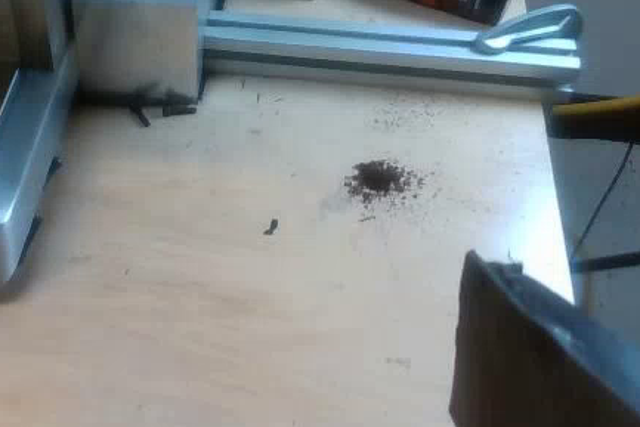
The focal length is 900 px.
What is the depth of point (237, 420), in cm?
43.7
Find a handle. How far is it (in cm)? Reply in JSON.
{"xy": [556, 21], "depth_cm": 60.1}
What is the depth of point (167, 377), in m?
0.454
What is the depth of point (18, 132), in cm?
50.0
